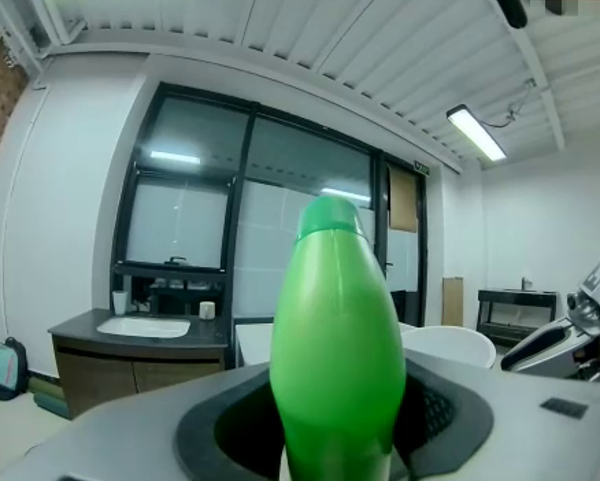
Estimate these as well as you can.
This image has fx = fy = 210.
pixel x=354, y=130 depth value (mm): 2091
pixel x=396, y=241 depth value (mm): 2376
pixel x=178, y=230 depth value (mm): 1560
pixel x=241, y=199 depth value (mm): 1770
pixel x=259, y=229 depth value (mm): 1810
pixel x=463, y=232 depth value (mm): 2494
